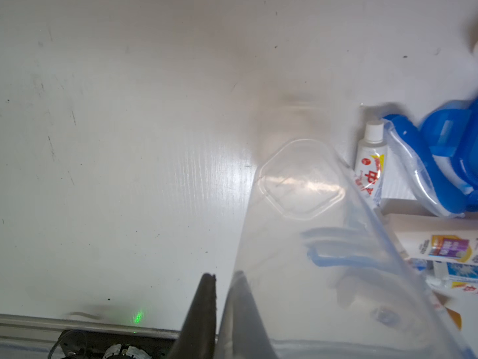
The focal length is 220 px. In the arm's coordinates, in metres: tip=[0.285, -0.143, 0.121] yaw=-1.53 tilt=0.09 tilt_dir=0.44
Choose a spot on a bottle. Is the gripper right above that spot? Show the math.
Bottle: pixel (426, 242)
Spot straight below the gripper: (228, 172)
Gap right in the picture ≈ 0.167 m
Gap up in the picture ≈ -0.047 m
Picture right, in the arm's axes = (cos(yaw), sin(yaw)) = (cos(-1.53), sin(-1.53)) = (0.041, -0.999)
Picture up, in the arm's axes = (-sin(yaw), cos(yaw)) = (0.999, 0.041)
Move = gap right × picture right + gap up × picture up = 0.167 × (0.041, -0.999) + (-0.047) × (0.999, 0.041) = (-0.040, -0.169) m
Goal = tip + move = (0.285, -0.143) + (-0.040, -0.169) = (0.245, -0.312) m
Length of the move = √((-0.040)² + (-0.169)²) = 0.174 m
Lined up (within 0.02 m)? 0.174 ≥ 0.02, so no
